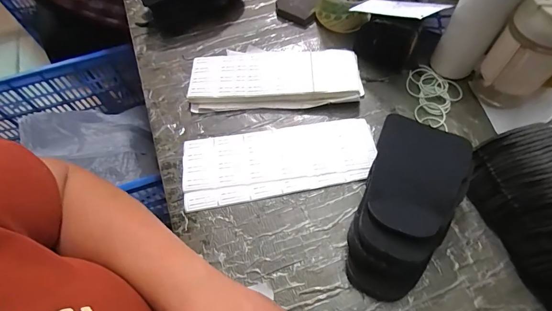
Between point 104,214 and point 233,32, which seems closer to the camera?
point 104,214

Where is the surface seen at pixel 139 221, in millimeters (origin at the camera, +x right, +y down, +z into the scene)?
(-135, 66, 326)

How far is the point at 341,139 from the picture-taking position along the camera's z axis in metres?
0.463

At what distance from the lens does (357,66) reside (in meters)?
0.513

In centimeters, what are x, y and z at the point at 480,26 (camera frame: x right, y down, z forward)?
(27.1, -17.1, 43.5)

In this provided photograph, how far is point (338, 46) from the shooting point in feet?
1.720

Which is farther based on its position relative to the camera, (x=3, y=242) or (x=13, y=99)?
(x=13, y=99)

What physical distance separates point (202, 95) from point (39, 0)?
2.121 feet

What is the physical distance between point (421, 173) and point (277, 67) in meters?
0.268

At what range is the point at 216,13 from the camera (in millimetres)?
576

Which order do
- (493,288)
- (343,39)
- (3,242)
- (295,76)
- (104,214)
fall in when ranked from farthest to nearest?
(343,39) > (295,76) > (493,288) > (104,214) > (3,242)

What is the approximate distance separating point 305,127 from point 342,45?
15.8 centimetres

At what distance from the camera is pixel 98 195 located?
0.340 metres

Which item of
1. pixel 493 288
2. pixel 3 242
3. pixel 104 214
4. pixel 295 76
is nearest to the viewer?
pixel 3 242

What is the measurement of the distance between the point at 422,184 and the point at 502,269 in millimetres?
142

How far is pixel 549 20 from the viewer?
14.20 inches

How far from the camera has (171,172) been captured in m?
0.453

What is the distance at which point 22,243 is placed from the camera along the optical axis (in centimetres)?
22.5

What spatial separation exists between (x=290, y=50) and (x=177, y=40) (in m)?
0.199

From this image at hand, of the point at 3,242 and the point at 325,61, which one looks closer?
the point at 3,242

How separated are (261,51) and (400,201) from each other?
333 mm

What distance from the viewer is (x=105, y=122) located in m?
0.847

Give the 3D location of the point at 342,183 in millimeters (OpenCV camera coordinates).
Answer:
(88, 37, 438)
